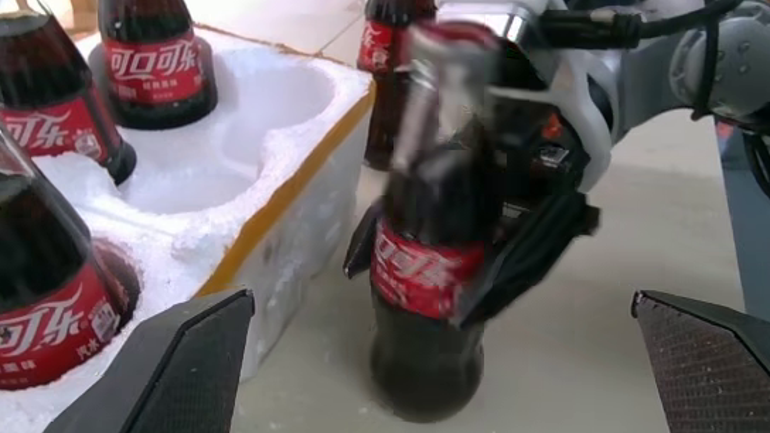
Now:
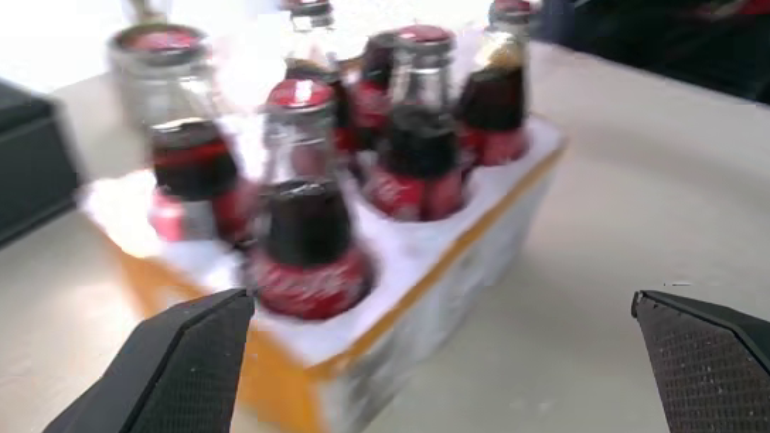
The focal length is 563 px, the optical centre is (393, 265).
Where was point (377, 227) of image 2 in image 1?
[135, 226]
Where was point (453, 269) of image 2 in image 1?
[253, 265]
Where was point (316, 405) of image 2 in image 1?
out of view
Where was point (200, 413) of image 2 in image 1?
on the gripper
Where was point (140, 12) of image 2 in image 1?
out of view
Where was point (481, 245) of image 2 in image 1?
[289, 227]
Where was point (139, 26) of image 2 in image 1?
out of view
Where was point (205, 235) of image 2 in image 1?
out of view
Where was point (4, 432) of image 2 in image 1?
out of view
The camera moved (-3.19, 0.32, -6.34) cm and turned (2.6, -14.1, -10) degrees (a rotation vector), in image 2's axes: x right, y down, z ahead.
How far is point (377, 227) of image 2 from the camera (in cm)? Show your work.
Same point in image 1: (135, 226)
Lens distortion: small
Without the rotation = (135, 226) rotated by (-2.6, 14.1, 10) degrees = (296, 224)
Disparity in x = 296 - 377 = -81 px
Pixels from centre = 296 - 393 = -97 px
Depth = (focal length × move right - pixels from centre × move ahead) / disparity = (563 × (-3.19) - (-97) × (-6.34)) / (-81) = (-1795.97 - 614.98) / (-81) = -2410.95 / (-81) = 29.8 cm
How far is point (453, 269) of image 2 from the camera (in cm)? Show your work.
Same point in image 1: (253, 265)
Lens distortion: small
Without the rotation = (253, 265) rotated by (-2.6, 14.1, 10) degrees = (394, 278)
Disparity in x = 394 - 453 = -59 px
Pixels from centre = 394 - 393 = 1 px
Depth = (focal length × move right - pixels from centre × move ahead) / disparity = (563 × (-3.19) - 1 × (-6.34)) / (-59) = (-1795.97 - (-6.34)) / (-59) = -1789.63 / (-59) = 30.3 cm
